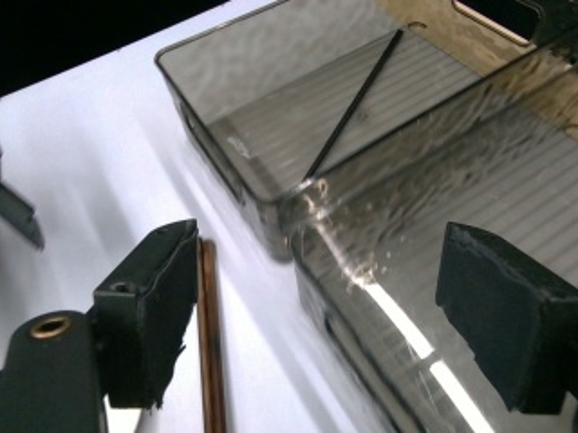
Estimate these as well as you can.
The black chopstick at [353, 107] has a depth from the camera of 33 cm.
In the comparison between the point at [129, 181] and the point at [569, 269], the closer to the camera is the point at [569, 269].
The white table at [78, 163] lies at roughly 33 cm from the camera.
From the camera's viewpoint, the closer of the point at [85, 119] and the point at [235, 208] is the point at [235, 208].
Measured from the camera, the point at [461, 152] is 23 cm away.
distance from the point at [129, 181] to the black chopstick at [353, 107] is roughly 19 cm
